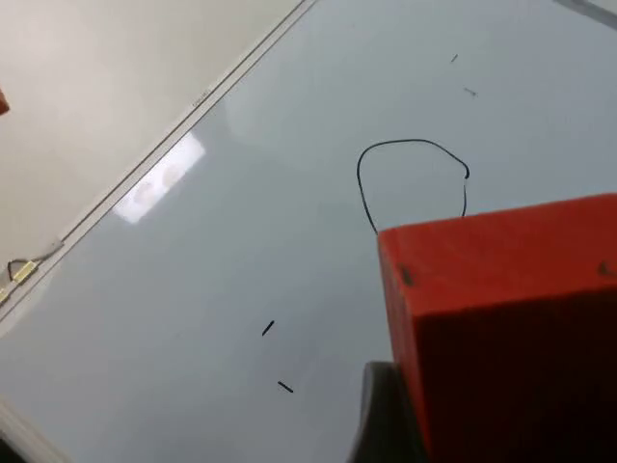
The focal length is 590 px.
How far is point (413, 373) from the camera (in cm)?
9.3
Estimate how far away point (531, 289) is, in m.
0.08
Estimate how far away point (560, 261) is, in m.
0.09
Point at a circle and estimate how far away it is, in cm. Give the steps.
Pixel: (410, 184)
Endpoints: (359, 192), (469, 168)
Apparent size = sqrt((469 - 359)^2 + (192 - 168)^2) = 113 px
True size: about 9.2 cm
Distance = focal length * true size / apparent size = 590 * 9.2 / 113 = 48.0 cm
